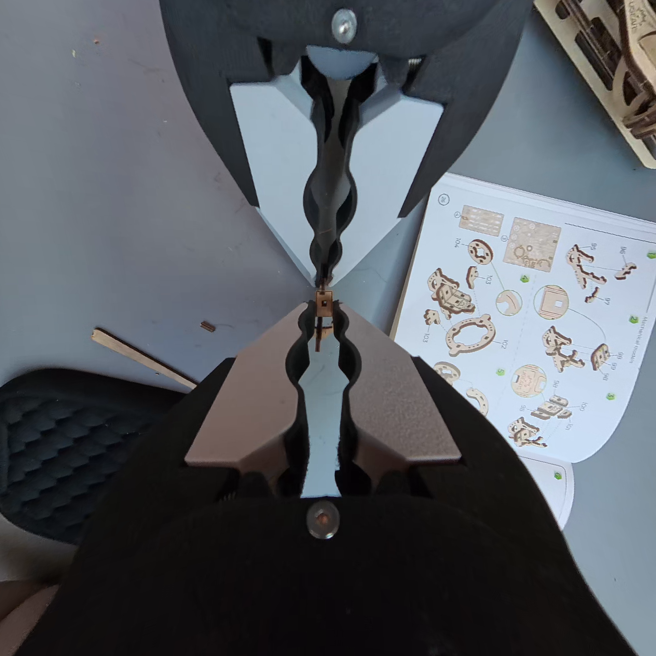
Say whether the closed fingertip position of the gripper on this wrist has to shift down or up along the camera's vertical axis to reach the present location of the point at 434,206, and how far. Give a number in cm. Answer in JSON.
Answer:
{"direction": "up", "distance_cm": 5.6}

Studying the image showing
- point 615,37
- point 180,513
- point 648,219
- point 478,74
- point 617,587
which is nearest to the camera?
point 180,513

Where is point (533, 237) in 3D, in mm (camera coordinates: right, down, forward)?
(118, -52, 159)

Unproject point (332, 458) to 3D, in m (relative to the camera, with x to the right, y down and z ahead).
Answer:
(0.003, 0.092, 0.195)

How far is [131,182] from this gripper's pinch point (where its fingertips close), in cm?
14.0

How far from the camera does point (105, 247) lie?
175mm

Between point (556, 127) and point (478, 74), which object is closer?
point (478, 74)

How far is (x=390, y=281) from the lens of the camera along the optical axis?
17.1 centimetres

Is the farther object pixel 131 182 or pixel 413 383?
pixel 131 182

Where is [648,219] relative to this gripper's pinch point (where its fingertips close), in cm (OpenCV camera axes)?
(18.5, -4.9, 0.4)

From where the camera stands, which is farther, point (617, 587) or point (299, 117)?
point (617, 587)

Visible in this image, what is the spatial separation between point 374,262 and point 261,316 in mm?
80

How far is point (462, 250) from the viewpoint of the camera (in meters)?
0.160

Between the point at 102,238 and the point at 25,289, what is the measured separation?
0.066 meters

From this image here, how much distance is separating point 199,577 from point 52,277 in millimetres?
222

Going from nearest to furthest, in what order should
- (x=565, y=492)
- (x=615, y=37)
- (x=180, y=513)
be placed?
(x=180, y=513)
(x=615, y=37)
(x=565, y=492)

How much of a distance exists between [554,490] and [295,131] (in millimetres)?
249

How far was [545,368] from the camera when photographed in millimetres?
162

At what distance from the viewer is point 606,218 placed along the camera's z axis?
0.157 m

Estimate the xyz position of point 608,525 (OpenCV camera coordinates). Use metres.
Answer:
(0.197, 0.139, 0.193)

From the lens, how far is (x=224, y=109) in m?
0.083

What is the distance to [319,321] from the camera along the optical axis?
15.5cm

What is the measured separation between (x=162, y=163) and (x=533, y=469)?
0.305 meters

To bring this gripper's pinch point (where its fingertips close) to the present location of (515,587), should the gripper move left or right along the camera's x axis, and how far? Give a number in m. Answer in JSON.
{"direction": "right", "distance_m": 0.030}

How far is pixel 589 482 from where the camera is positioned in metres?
0.188

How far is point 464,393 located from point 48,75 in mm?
305

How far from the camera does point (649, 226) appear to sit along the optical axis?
0.156 m
